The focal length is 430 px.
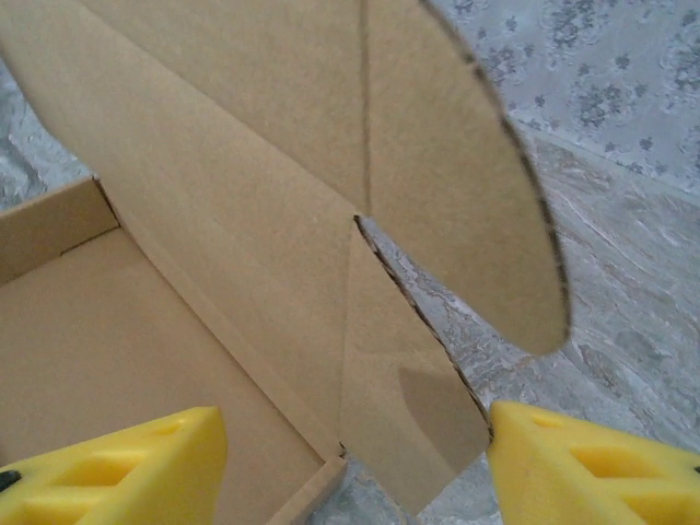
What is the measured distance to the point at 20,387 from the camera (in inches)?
10.84

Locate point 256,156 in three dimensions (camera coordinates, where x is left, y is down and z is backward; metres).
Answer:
(0.022, -0.025, -0.099)

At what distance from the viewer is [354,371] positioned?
0.415 feet

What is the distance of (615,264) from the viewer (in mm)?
353

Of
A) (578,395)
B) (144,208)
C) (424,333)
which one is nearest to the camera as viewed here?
(424,333)

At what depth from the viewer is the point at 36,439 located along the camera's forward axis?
0.841 ft

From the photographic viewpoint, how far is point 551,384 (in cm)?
28.7

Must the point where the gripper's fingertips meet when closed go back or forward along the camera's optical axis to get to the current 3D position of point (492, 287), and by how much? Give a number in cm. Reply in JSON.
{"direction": "back", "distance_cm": 2.5}

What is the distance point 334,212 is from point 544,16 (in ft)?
1.484

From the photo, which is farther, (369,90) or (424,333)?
(424,333)

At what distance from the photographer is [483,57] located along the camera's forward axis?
1.588 ft

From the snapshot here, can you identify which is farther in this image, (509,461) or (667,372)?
(667,372)

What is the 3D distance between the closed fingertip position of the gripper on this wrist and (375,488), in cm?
18.0

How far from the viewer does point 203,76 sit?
96mm

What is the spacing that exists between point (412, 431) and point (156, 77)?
0.396 ft

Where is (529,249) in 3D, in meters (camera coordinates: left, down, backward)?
(-0.025, -0.002, -0.059)

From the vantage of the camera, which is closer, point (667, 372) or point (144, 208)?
point (144, 208)

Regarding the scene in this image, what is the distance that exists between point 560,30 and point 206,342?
43.9 cm

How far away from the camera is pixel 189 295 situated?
28.3 cm

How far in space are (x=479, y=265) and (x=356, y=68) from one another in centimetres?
3.5

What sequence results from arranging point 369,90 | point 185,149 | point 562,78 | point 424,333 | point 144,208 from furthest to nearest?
1. point 562,78
2. point 144,208
3. point 185,149
4. point 424,333
5. point 369,90

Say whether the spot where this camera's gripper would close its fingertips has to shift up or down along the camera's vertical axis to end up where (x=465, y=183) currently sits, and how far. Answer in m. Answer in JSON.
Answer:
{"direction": "up", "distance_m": 0.047}

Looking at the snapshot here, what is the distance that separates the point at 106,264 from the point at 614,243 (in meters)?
0.424

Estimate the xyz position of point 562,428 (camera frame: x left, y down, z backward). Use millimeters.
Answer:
(-38, 30, -76)

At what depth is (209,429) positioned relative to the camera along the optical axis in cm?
8.6

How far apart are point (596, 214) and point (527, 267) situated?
1.264 feet

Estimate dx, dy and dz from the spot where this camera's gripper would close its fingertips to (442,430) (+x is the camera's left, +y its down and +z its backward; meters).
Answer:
(-0.021, 0.005, -0.009)
